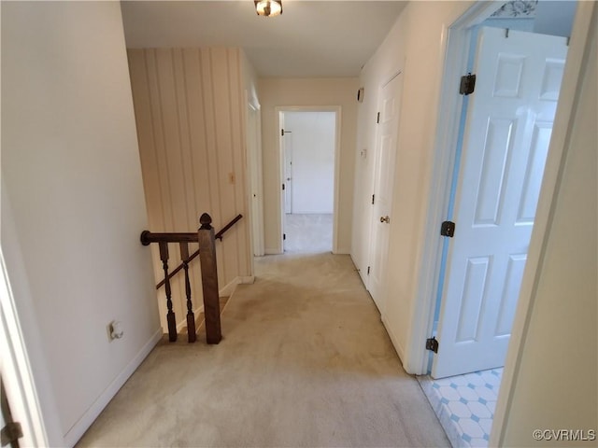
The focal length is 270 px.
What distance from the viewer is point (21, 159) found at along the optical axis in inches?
39.7

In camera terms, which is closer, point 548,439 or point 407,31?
point 548,439

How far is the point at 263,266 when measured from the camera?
3.50m

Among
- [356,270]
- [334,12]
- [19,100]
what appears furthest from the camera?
[356,270]

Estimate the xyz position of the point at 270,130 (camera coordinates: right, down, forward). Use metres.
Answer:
(-0.38, -1.25, 3.57)

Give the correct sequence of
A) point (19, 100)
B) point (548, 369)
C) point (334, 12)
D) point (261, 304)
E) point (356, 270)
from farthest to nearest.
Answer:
point (356, 270) > point (261, 304) > point (334, 12) > point (19, 100) > point (548, 369)

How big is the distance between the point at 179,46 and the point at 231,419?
292 centimetres

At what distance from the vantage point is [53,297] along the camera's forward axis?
1145mm

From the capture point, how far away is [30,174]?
1043 millimetres

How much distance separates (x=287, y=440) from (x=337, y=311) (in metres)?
1.25

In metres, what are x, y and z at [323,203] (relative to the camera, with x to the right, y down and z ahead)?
(0.62, -0.51, 6.77)

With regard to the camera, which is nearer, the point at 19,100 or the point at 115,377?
the point at 19,100

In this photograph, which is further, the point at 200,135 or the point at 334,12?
the point at 200,135

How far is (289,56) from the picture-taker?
8.76 feet

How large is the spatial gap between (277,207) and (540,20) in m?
2.97

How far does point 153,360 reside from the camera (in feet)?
5.86

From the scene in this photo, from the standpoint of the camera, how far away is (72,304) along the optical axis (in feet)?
4.05

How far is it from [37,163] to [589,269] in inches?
72.6

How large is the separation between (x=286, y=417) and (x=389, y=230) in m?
1.43

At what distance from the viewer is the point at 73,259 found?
124 cm

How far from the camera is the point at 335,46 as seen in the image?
95.2 inches

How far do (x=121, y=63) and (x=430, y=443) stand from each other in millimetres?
2585

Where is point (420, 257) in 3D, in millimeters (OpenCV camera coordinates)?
(694, 190, 1540)
